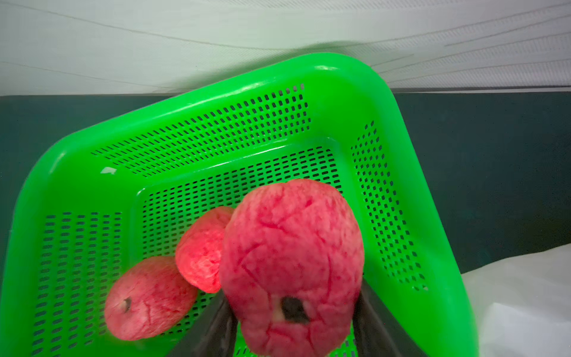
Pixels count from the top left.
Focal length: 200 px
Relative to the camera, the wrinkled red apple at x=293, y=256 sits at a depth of 0.07 m.
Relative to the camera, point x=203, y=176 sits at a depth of 0.27 m.
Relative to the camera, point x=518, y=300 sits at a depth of 0.14 m.
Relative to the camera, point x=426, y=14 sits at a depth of 0.19 m.
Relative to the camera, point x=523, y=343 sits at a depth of 0.13 m.
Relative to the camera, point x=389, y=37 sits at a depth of 0.21 m.
